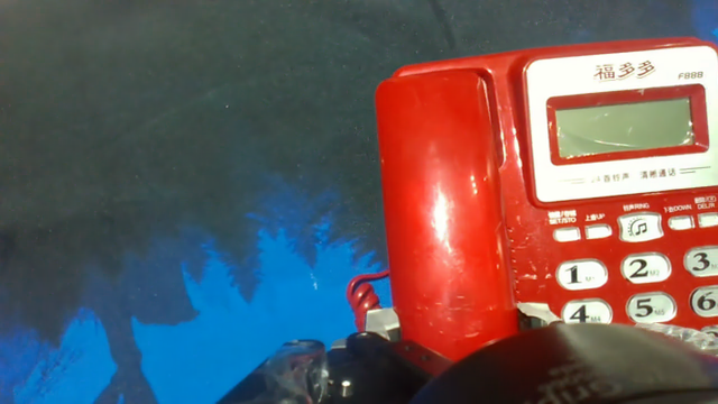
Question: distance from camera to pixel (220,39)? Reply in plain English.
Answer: The range from the camera to pixel (220,39) is 31.6 cm.

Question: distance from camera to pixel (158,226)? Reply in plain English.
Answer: The range from the camera to pixel (158,226) is 29.0 cm.

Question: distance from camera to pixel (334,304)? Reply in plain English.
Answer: The range from the camera to pixel (334,304) is 27.9 cm.

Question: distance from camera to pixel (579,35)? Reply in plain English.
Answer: The range from the camera to pixel (579,35) is 31.7 cm.

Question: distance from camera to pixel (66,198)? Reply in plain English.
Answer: The range from the camera to pixel (66,198) is 29.4 cm.

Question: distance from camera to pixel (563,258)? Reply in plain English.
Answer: The range from the camera to pixel (563,258) is 24.0 cm.

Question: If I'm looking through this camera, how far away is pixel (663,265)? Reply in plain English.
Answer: Pixel (663,265) lies at roughly 23.9 cm from the camera.

